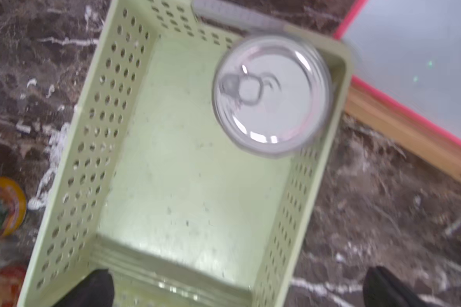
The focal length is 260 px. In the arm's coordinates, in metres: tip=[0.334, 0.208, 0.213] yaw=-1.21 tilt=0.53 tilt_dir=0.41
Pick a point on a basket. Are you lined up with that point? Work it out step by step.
Basket: at (91, 127)
Spot straight below the gripper: (241, 195)
Gap right in the image: about -0.140 m
Gap up in the image: about 0.066 m
Image right, in the arm's axes = (cos(yaw), sin(yaw)) = (cos(-1.21), sin(-1.21)) = (0.353, -0.936)
Image up, in the arm's axes = (-sin(yaw), cos(yaw)) = (0.936, 0.353)
Move = gap right * image right + gap up * image up = -0.140 * (0.353, -0.936) + 0.066 * (0.936, 0.353) = (0.012, 0.154) m
Goal = tip + move = (0.334, 0.208) + (0.012, 0.154) = (0.346, 0.362) m
Length of the move = sqrt(0.012^2 + 0.154^2) = 0.154 m
Lined up (within 0.02 m)? 0.154 >= 0.02, so no
